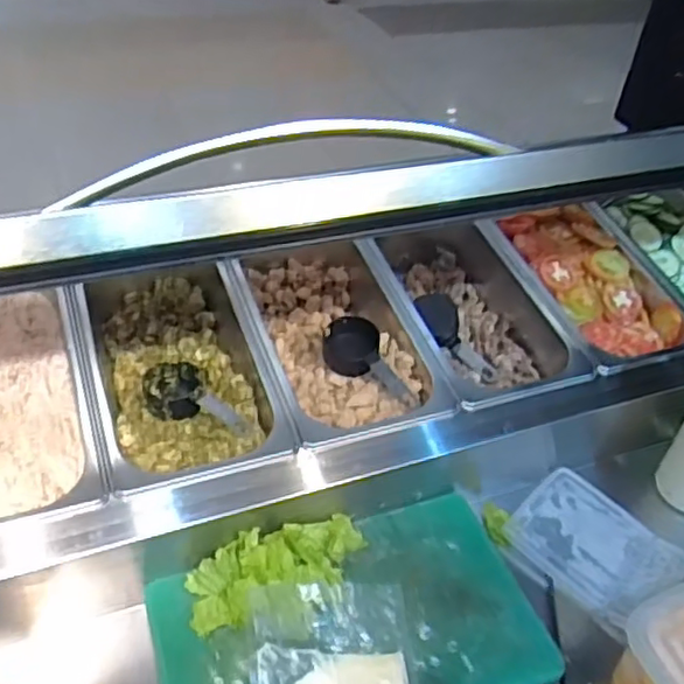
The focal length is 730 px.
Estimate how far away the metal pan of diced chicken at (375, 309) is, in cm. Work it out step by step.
Edge pixels: (297, 248), (375, 430)
True size ≈ 22.8 cm
Size in pixels = √((375 - 297)² + (430 - 248)²) = 198 px
Depth = focal length × true size / size in pixels = 730 × 22.8 / 198 = 84.1 cm
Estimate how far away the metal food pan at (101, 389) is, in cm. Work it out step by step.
Edge pixels: (143, 273), (186, 479)
True size ≈ 22.4 cm
Size in pixels = √((186 - 143)² + (479 - 273)²) = 210 px
Depth = focal length × true size / size in pixels = 730 × 22.4 / 210 = 77.9 cm
